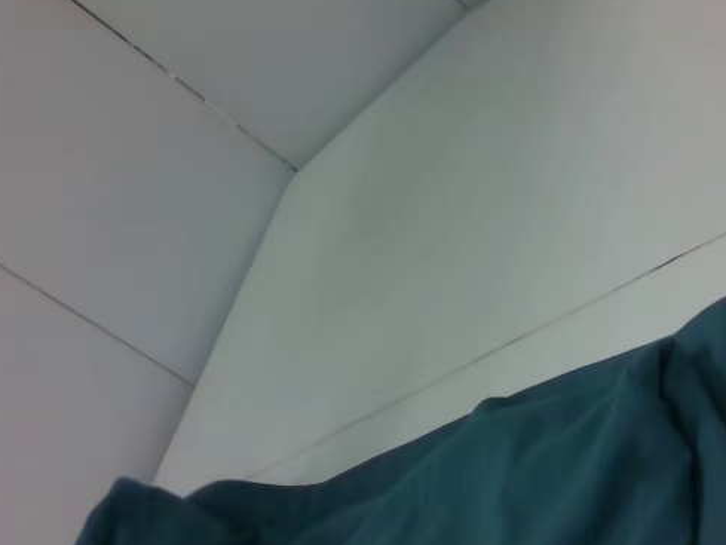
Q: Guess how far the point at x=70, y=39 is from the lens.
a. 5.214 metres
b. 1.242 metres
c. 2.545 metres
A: b
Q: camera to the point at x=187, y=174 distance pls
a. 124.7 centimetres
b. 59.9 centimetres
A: a
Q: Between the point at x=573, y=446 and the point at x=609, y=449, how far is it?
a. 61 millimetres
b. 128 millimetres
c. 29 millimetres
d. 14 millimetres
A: a
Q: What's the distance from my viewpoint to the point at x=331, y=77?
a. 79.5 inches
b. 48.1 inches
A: b
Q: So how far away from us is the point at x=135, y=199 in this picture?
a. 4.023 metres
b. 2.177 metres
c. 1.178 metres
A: c
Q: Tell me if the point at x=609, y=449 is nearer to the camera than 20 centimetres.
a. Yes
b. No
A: b
